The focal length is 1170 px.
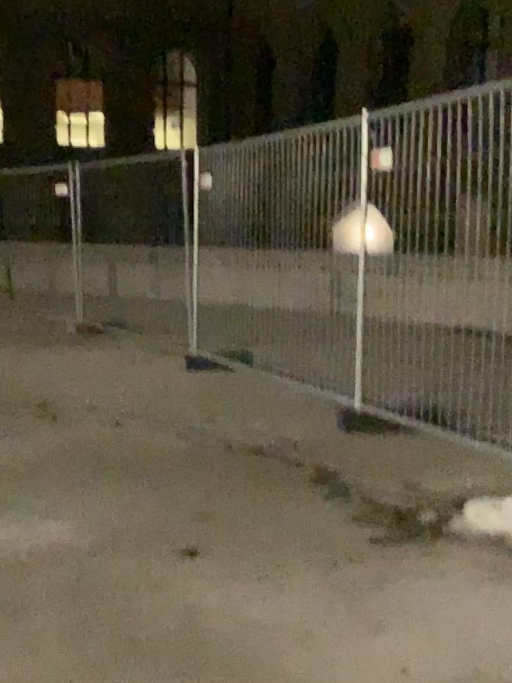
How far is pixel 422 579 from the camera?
4.26 metres

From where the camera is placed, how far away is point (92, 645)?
3.52 m

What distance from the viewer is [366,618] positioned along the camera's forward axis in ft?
12.5

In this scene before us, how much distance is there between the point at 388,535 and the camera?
491 cm
